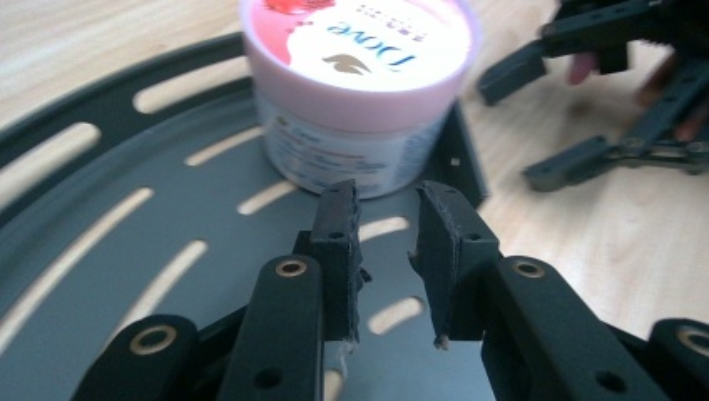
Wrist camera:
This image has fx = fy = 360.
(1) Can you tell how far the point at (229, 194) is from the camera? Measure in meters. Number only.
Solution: 0.176
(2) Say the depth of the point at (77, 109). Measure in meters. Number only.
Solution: 0.153
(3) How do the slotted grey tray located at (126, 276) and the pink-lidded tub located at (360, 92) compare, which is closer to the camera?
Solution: pink-lidded tub
